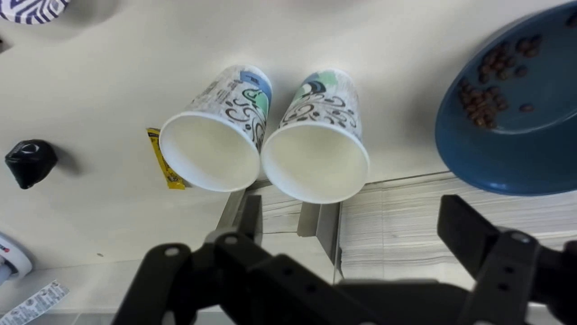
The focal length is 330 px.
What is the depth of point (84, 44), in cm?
36.3
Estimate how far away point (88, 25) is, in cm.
34.5
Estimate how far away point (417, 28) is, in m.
0.293
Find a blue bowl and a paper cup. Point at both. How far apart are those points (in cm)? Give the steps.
Blue bowl: pixel (514, 159), depth ≈ 33.1 cm
Paper cup: pixel (213, 134), depth ≈ 33.0 cm
Gap in the image plane ≈ 30.2 cm
Depth gap = 33.1 - 33.0 = 0.1 cm
Straight-line distance = √(gap in the image plane² + depth gap²) = √(30.2² + 0.1²) = 30.2 cm
